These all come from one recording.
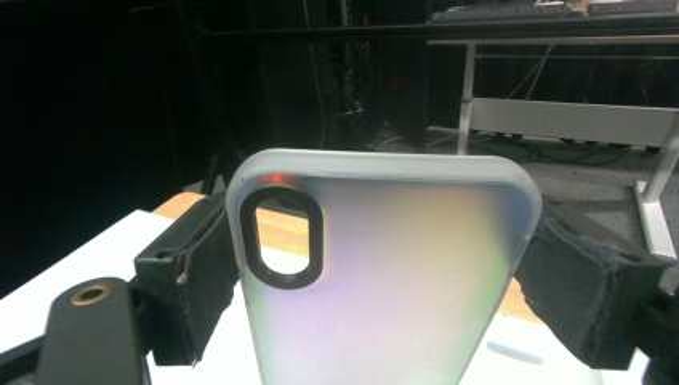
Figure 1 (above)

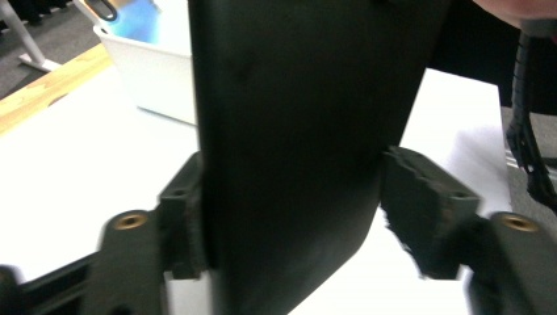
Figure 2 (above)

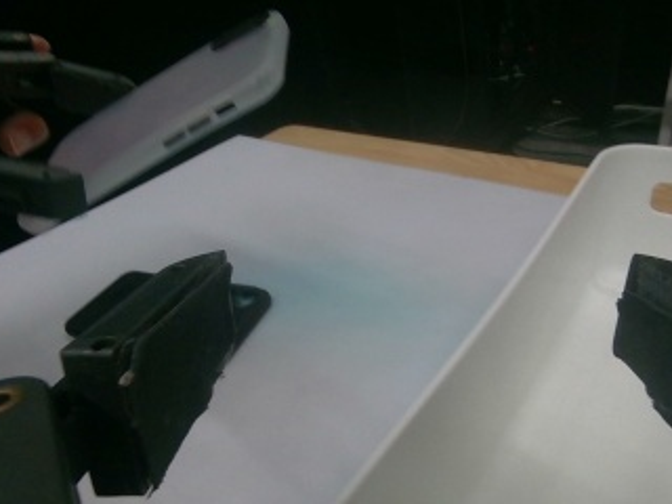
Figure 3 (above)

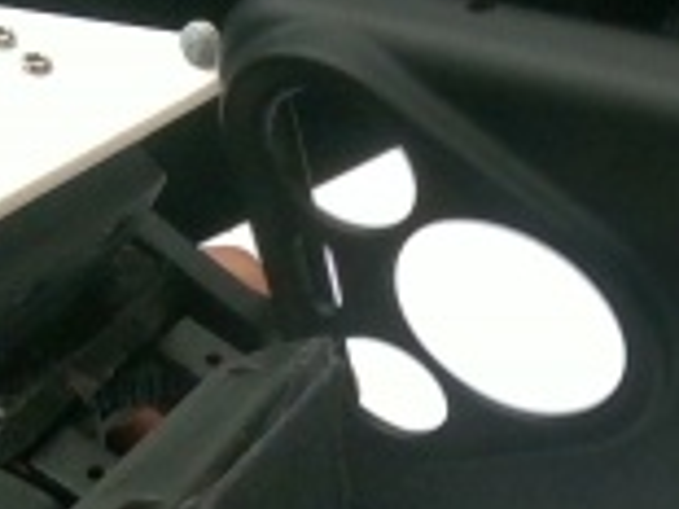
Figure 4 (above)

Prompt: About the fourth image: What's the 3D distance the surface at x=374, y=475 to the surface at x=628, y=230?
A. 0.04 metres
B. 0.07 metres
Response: B

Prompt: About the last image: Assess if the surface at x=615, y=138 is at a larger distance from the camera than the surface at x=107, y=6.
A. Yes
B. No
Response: B

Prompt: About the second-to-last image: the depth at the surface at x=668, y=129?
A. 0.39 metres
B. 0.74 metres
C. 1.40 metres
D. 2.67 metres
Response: C

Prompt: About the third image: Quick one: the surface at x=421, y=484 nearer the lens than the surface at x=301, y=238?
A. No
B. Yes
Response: B

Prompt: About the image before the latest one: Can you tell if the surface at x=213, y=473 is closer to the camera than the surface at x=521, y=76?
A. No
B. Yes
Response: B

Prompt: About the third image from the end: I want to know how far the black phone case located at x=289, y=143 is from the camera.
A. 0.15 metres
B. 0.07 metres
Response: B

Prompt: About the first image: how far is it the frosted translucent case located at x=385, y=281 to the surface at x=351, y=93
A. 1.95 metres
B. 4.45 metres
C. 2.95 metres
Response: A

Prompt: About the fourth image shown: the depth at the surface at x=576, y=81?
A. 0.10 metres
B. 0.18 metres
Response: A

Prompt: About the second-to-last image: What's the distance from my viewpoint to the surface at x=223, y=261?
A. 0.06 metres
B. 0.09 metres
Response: B

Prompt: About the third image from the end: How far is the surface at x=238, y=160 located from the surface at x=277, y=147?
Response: 0.01 metres

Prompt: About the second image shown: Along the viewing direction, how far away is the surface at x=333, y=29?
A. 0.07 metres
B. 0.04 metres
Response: A

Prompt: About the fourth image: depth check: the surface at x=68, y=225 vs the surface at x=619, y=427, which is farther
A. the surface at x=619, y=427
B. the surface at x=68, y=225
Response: B

